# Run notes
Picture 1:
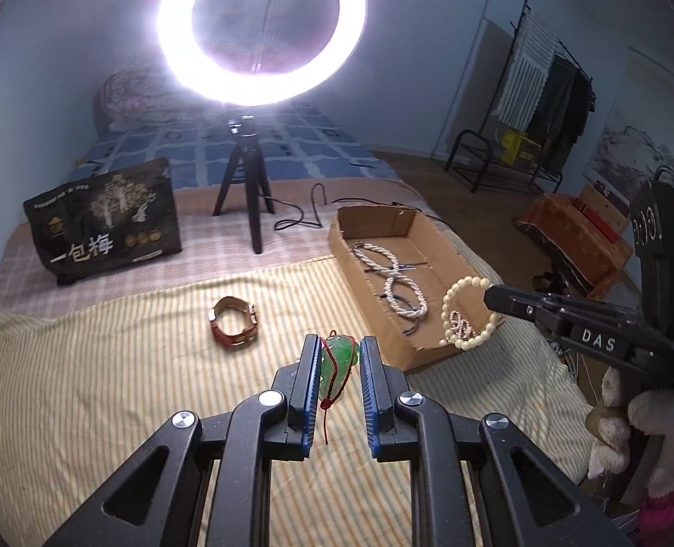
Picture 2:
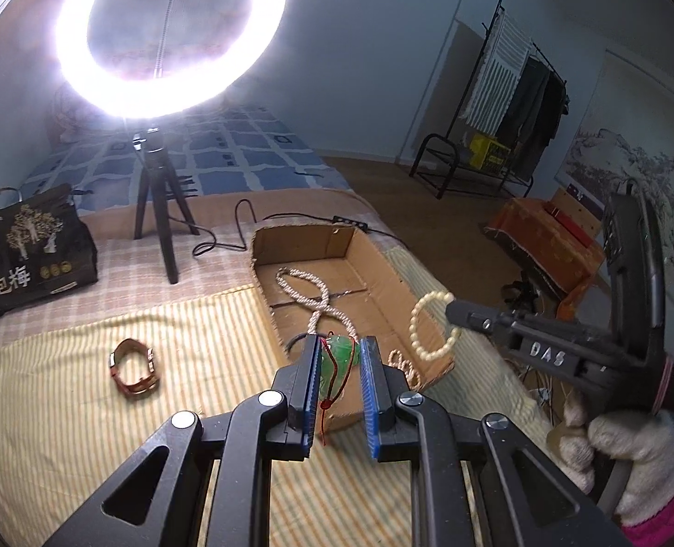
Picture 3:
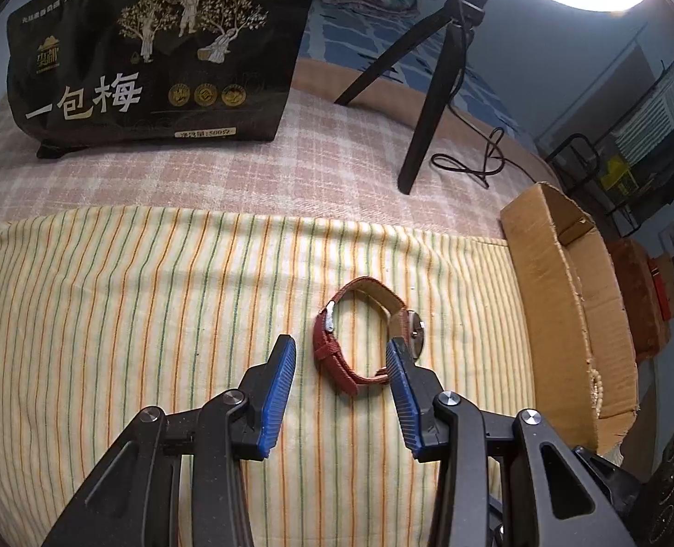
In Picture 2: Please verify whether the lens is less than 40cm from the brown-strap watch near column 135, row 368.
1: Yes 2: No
1
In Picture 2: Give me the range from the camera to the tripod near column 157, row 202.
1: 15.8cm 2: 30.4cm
2
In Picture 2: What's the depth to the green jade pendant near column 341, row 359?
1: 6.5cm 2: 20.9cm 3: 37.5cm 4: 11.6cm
4
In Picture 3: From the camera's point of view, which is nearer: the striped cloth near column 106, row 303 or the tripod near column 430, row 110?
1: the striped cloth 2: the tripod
1
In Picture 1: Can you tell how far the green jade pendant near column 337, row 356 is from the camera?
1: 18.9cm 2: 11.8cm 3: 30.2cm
2
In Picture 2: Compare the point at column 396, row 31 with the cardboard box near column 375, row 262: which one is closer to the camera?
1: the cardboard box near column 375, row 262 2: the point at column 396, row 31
1
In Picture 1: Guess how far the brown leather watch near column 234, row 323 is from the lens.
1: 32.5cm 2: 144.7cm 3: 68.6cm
1
